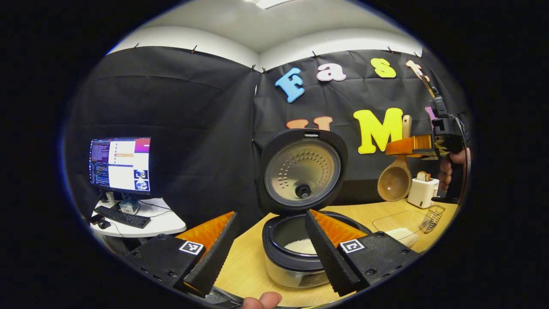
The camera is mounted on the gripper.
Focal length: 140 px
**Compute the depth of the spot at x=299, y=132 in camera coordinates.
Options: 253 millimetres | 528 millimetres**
253 millimetres

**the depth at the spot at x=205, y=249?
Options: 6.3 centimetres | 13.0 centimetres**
6.3 centimetres

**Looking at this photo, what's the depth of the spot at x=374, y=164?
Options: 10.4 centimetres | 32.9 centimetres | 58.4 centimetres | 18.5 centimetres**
58.4 centimetres

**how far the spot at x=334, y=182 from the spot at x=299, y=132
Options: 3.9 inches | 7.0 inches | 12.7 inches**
7.0 inches

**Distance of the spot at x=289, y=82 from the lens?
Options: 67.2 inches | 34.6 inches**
34.6 inches

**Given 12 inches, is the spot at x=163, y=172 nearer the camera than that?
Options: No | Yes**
No

